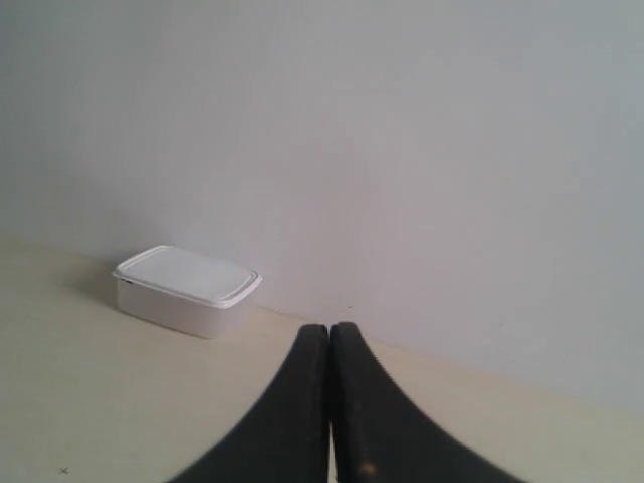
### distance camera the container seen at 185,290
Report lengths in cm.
68

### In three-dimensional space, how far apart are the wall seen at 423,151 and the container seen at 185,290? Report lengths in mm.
373

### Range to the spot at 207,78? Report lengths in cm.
71

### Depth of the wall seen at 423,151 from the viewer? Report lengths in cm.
66

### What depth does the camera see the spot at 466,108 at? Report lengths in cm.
63

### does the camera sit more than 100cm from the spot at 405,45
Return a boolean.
False

